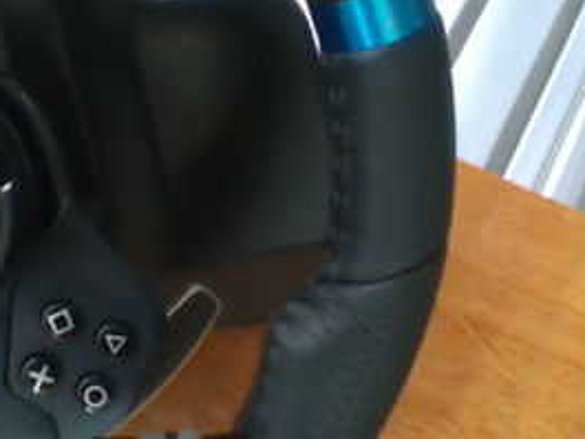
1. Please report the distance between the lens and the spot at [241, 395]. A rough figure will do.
38 cm
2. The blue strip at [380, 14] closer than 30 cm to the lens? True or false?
true
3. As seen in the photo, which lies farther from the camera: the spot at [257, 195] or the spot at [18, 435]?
the spot at [257, 195]
